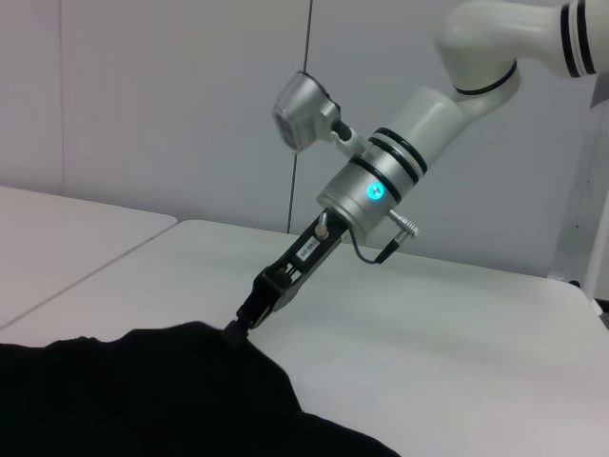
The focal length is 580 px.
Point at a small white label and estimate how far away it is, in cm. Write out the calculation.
Location: (305, 251)
Edges: (299, 258), (316, 239)
Size in pixels = √((316 - 299)² + (258 - 239)²) = 25 px
Physical size ≈ 2.1 cm
Distance = focal length · physical size / size in pixels = 580 · 2.1 / 25 = 48.7 cm
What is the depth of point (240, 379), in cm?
46.7
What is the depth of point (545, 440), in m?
0.45
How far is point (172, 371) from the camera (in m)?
0.47
